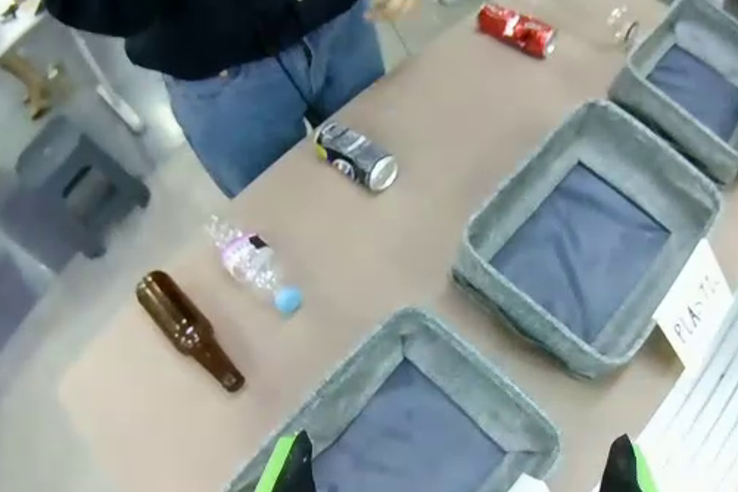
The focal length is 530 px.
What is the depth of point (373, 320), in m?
0.58
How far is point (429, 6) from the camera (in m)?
1.73
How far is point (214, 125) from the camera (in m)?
0.65
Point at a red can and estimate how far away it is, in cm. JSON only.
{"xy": [514, 28], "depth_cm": 64.1}
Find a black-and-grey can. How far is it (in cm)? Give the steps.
Pixel: (343, 149)
Edge pixels: (343, 173), (367, 138)
Size in the image = √((367 - 343)² + (173 - 138)²) = 42 px
Physical size ≈ 5.0 cm
Depth = focal length · physical size / size in the image = 530 · 5.0 / 42 = 63.1 cm
